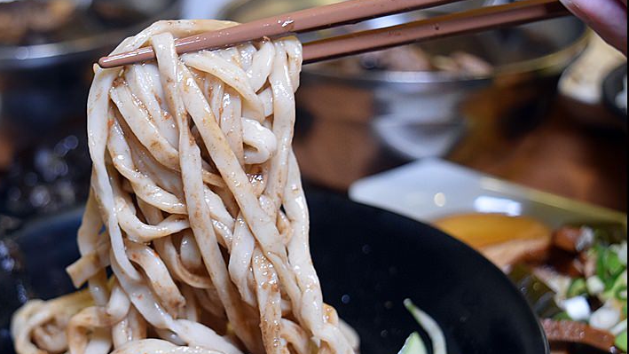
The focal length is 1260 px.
(1) The stainless steel bowl at (x=413, y=98) — depth, in centimetres? A rough figure will do.
Solution: 54 centimeters.
(2) What's the depth to the wooden chopstick at (x=372, y=7), in centimetres? A rough figure will do.
Solution: 38 centimeters.
(3) Checking: how far is the wooden chopstick at (x=372, y=7) from the stainless steel bowl at (x=413, y=98), in centimetres? A rough figure will do.
Solution: 17 centimeters.
(4) What's the as-the-crow-flies distance from the spot at (x=412, y=346) to the spot at (x=247, y=149), in centimetres? A rough figure will do.
Solution: 10 centimeters.
(5) How far does the camera sit from the spot at (x=247, y=149), in centimetres? A rough figure will do.
Solution: 39 centimeters.
(6) Depth to the spot at (x=412, y=346), please. Report lengths in centimetres. A rough figure will do.
Solution: 43 centimeters.
(7) How long would a straight line from the spot at (x=152, y=226) to the spot at (x=108, y=315) be, in centimetres? A rough figure will do.
Solution: 4 centimeters.
(8) Please tell me the depth of the spot at (x=152, y=226) as seen from the camera. Report lengths in centimetres. A rough figure will do.
Solution: 39 centimeters.
